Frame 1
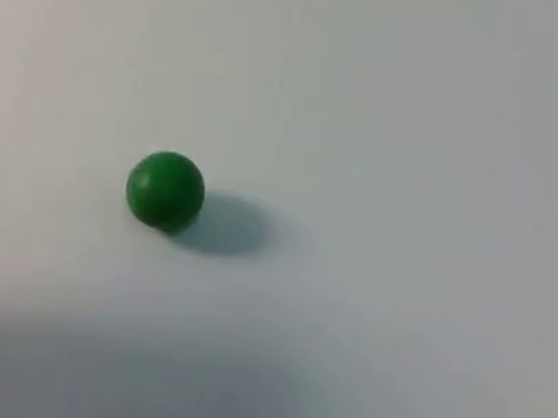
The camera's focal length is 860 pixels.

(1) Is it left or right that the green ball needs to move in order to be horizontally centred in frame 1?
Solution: right
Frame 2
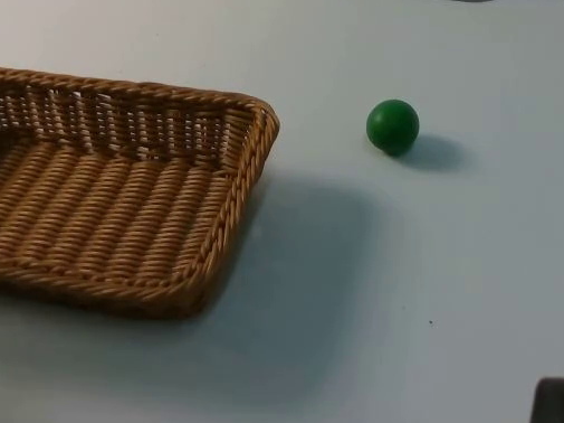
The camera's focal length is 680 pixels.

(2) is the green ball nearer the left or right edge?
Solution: right
